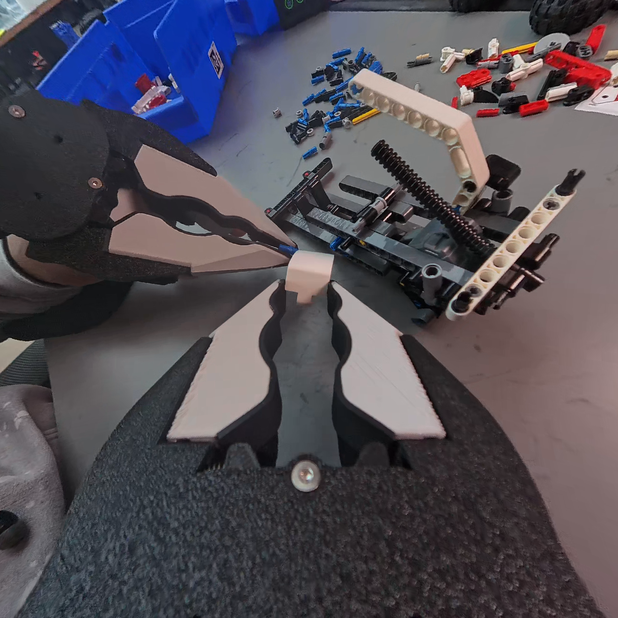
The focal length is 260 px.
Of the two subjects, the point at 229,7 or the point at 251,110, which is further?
the point at 229,7

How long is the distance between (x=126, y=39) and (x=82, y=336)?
55.5 centimetres

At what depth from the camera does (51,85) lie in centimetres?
34.7

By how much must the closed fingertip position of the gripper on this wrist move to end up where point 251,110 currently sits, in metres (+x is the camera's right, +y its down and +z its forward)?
(-0.076, -0.250, 0.193)

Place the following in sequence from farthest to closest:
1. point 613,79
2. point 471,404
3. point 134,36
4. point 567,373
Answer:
point 134,36 > point 613,79 > point 567,373 > point 471,404

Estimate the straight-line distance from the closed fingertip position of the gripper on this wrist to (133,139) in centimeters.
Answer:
12.5

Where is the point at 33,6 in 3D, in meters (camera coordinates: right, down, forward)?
(-1.750, -1.924, 1.648)

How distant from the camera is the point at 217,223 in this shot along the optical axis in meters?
0.169

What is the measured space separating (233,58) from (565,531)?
26.26 inches

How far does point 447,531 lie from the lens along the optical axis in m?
0.045

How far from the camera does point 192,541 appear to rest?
0.043 metres

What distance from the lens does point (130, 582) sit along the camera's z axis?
0.039 meters

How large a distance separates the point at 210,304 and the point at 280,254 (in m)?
0.091

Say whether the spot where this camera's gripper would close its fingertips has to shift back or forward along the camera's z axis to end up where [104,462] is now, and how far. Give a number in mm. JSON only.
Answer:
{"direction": "back", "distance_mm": 95}

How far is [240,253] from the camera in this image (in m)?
0.158

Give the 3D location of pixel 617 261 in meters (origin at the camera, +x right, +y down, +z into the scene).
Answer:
(0.167, -0.026, 0.140)

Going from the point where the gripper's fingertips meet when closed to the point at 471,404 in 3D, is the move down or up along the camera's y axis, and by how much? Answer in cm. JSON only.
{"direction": "down", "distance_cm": 4.0}

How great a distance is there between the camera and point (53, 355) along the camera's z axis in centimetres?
26.2

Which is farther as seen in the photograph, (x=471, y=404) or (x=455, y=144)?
(x=455, y=144)

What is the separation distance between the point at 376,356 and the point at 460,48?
352mm

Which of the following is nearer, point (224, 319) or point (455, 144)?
point (455, 144)

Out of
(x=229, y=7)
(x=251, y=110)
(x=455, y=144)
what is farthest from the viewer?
(x=229, y=7)

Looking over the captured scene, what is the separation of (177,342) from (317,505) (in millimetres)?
202

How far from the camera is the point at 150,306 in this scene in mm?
246

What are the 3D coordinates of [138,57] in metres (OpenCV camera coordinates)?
(-0.316, -0.466, 0.481)

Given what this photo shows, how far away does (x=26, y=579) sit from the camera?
136mm

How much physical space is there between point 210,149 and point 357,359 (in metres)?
0.367
